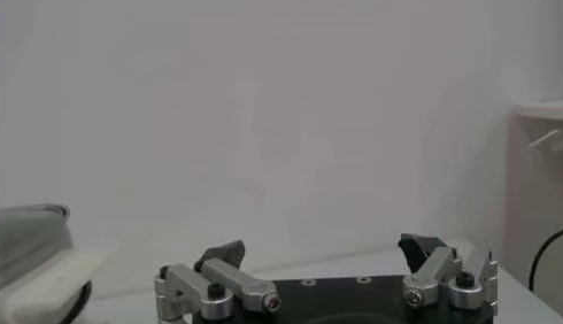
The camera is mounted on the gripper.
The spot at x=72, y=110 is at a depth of 0.617 m.
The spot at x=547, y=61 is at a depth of 0.628 m.
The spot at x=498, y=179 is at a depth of 0.671 m.
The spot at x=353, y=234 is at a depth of 0.689 m.
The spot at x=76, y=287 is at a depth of 0.279 m.
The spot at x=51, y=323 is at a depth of 0.297 m.
